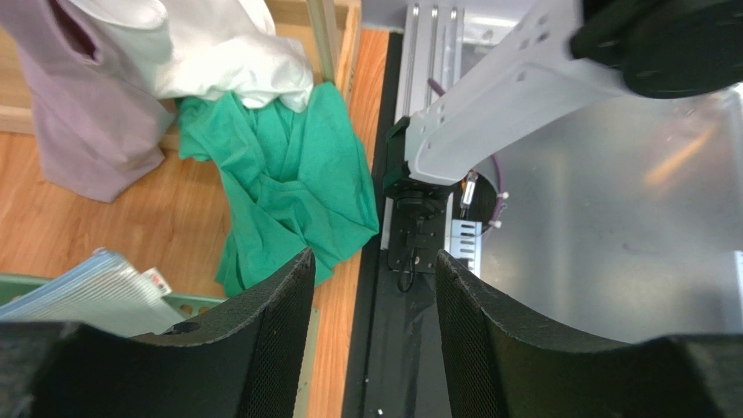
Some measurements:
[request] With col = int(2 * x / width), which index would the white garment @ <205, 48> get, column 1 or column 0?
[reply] column 0
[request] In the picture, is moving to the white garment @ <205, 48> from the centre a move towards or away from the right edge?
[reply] away from
